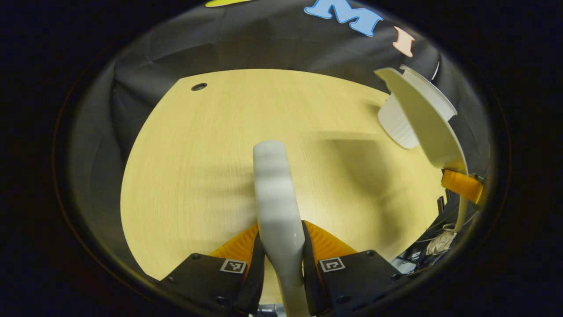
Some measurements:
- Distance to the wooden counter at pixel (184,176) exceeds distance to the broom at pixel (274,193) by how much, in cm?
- 9.9 centimeters.
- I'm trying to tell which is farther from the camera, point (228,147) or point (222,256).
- Point (228,147).
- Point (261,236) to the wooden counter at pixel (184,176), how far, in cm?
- 20.4 centimeters.
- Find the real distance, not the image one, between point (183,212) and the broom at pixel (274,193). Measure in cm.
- 18.7 centimeters.
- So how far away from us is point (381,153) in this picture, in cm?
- 30.8 centimeters.
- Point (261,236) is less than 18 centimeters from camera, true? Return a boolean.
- True
